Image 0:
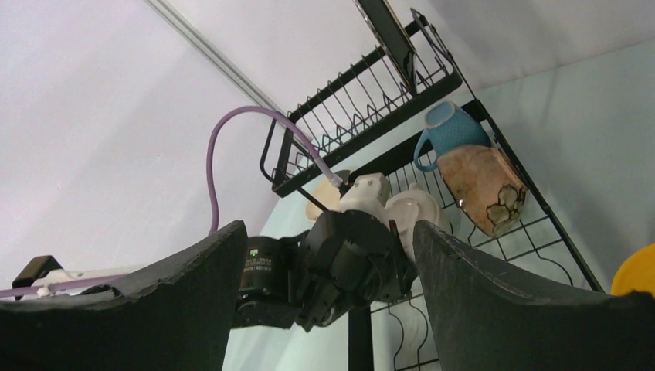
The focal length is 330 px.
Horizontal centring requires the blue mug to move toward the left.
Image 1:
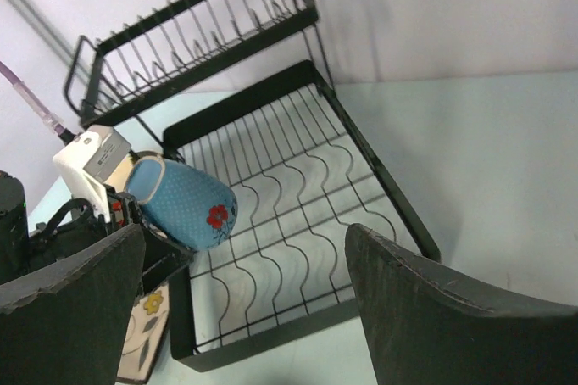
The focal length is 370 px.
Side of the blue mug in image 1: left.
